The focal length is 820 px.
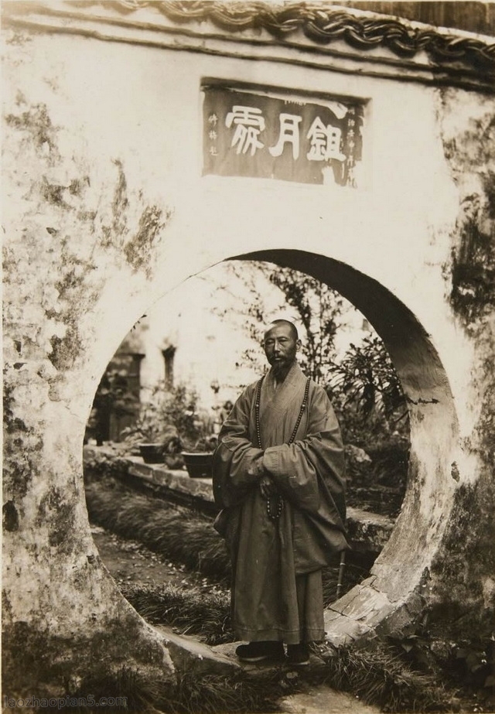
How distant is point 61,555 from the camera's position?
4.15 m

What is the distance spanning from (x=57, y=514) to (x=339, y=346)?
522cm

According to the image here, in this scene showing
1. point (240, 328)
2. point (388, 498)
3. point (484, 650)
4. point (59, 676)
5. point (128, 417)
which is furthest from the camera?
point (128, 417)

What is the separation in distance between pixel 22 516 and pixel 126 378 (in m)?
9.20

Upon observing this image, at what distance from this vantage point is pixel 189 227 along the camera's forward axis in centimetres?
448

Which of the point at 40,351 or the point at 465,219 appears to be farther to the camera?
the point at 465,219

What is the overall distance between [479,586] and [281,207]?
2.70 metres

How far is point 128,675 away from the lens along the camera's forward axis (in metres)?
4.21

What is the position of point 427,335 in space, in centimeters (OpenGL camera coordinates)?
(112, 13, -511)

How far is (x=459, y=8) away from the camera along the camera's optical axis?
529cm

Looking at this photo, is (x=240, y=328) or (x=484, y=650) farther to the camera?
(x=240, y=328)

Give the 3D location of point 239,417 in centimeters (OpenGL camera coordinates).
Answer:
(-5, -36, -491)

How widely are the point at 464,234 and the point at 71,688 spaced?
3.50m

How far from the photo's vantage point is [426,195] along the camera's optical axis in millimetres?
5105

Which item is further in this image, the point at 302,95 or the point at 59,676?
the point at 302,95

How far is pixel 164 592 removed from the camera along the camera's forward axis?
6.42 m

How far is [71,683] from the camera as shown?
4105mm

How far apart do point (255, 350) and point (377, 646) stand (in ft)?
16.4

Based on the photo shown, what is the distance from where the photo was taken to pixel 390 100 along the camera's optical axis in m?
5.00

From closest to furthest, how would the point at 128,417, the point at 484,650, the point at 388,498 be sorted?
1. the point at 484,650
2. the point at 388,498
3. the point at 128,417

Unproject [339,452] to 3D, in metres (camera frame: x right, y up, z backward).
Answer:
(0.53, -0.55, -4.69)

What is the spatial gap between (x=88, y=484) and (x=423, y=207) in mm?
7384

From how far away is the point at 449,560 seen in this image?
203 inches
